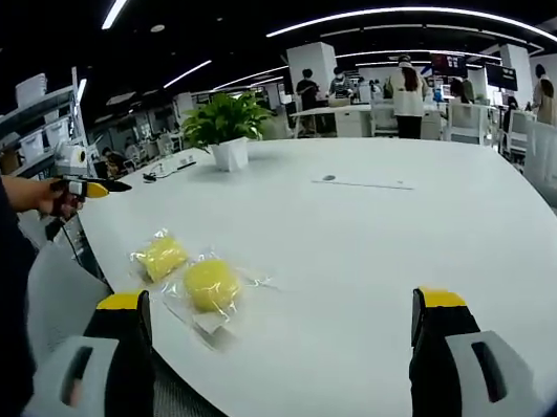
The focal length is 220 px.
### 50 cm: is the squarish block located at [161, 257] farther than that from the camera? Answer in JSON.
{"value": false}

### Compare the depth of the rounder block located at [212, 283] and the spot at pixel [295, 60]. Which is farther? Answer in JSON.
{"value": "spot at pixel [295, 60]"}

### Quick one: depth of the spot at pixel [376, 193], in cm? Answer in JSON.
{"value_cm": 50.6}

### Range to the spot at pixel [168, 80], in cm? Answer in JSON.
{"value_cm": 488.3}

